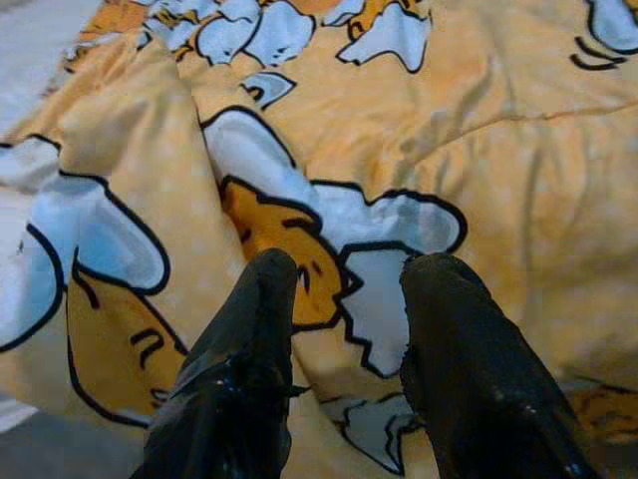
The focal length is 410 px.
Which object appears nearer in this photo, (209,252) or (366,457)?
(209,252)

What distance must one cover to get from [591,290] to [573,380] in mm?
74

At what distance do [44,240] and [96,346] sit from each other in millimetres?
95

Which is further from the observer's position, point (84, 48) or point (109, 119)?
point (84, 48)

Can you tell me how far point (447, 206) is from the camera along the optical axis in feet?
0.833

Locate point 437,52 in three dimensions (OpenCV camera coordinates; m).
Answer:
(0.095, -0.150, 0.324)

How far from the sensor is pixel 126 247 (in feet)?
0.900

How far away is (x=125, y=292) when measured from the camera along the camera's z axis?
27.5cm

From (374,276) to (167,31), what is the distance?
537mm

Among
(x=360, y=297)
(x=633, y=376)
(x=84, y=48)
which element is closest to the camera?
(x=360, y=297)

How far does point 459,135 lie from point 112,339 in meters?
0.277

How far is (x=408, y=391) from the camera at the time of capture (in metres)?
0.091

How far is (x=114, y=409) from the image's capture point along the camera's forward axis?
298 millimetres

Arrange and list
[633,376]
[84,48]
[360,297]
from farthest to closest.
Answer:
[84,48], [633,376], [360,297]

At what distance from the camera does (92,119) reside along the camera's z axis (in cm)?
29.2

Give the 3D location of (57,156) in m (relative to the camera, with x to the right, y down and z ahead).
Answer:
(-0.252, -0.078, 0.383)

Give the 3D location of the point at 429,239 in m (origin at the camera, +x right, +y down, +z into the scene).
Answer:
(0.067, 0.002, 0.248)

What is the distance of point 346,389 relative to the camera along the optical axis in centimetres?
28.6

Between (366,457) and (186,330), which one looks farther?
(366,457)

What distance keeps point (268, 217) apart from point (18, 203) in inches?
11.65

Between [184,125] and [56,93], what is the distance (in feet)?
0.817

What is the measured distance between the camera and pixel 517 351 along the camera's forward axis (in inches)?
2.50

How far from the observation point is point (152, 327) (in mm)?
274
